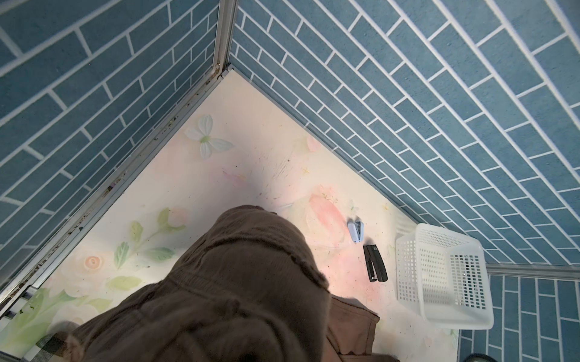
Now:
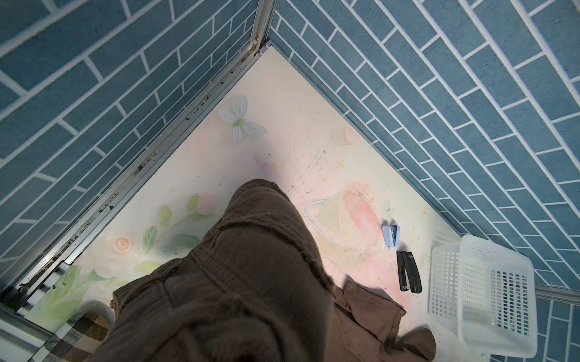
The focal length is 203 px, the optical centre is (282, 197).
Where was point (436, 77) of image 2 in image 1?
[372, 90]
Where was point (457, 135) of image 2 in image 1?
[399, 138]
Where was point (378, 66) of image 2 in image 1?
[326, 83]
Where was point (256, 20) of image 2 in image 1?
[216, 48]
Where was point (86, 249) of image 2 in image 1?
[55, 271]
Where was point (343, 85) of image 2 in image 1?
[299, 100]
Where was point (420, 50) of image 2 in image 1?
[355, 69]
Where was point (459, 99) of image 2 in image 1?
[394, 107]
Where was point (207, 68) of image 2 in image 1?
[172, 92]
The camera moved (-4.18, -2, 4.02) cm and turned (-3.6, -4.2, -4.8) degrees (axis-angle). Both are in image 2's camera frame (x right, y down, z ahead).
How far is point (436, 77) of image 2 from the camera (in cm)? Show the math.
In image 1: (372, 90)
Lens distortion: small, but non-square pixels can throw off triangulation
Estimated depth ~ 41.7 cm
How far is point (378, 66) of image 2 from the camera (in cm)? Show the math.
In image 1: (326, 83)
Lens distortion: small, but non-square pixels can throw off triangulation
Estimated depth ~ 46.2 cm
